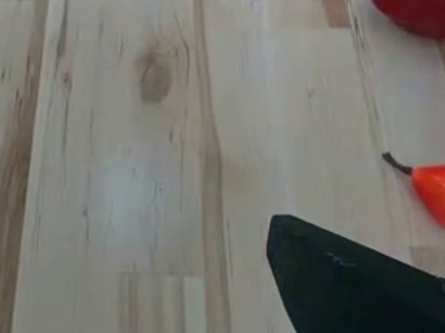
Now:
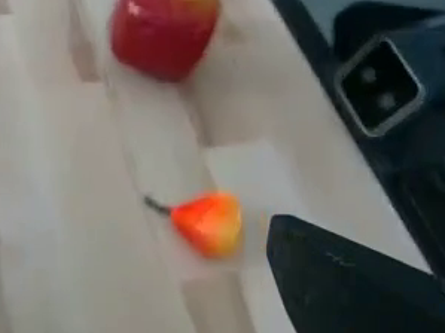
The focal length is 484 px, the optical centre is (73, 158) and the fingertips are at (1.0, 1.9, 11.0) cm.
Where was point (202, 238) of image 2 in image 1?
out of view
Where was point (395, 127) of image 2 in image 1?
out of view
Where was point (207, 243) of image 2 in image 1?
out of view
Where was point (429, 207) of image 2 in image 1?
out of view
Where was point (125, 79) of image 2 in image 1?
[381, 30]
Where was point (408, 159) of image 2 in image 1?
out of view
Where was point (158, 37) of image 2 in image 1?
out of view
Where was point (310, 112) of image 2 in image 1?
out of view
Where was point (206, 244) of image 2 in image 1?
out of view
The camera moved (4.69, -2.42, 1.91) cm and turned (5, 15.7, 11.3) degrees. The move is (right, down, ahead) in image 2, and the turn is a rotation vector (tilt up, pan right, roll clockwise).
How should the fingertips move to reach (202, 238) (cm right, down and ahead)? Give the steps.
Match in image 1: out of view, so can't triangulate
Estimated depth ≈ 23.0 cm
Right of the camera = (x − centre x) × depth ÷ focal length = (202 − 73) × 23.0 ÷ 484 = 6.1 cm
Down from the camera = (y − centre y) × depth ÷ focal length = (238 − 158) × 23.0 ÷ 484 = 3.8 cm
From the fingertips = (right, down, depth) − fingertips = (6.1, 3.8, 23.0) − (1.0, 1.9, 11.0) = (5.1, 1.9, 12.0) cm
Would closing now pinch that exact spot? no
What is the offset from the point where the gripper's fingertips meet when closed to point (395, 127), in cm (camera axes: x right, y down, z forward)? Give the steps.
Match in image 1: out of view, so can't triangulate
Estimated depth ≈ 25.9 cm
Right of the camera ≈ 17.4 cm
Down from the camera ≈ -1.7 cm
From the fingertips = (right, down, depth) − fingertips = (17.4, -1.7, 25.9) − (1.0, 1.9, 11.0) = (16.4, -3.6, 14.9) cm
Would closing now pinch that exact spot? no
